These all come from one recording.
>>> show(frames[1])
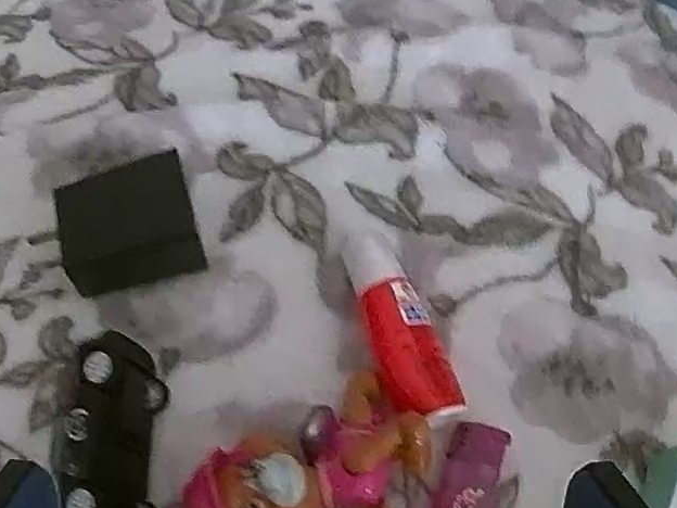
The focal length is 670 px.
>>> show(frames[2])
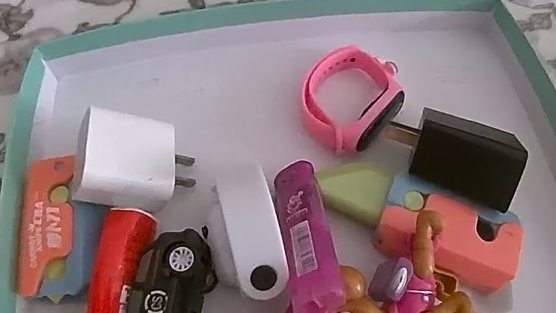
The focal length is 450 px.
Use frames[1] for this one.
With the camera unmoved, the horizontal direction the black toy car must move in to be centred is right.
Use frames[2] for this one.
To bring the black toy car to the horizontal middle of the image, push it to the right.
